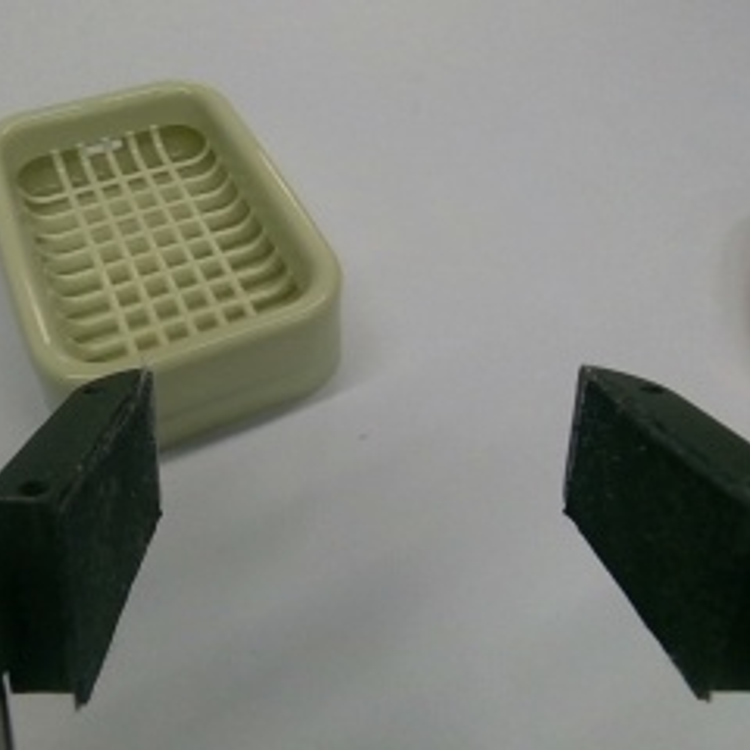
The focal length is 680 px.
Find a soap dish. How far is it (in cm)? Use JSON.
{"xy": [170, 267], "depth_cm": 21.0}
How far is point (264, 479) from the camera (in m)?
0.180
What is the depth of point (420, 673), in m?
0.151
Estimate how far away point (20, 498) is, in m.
0.067
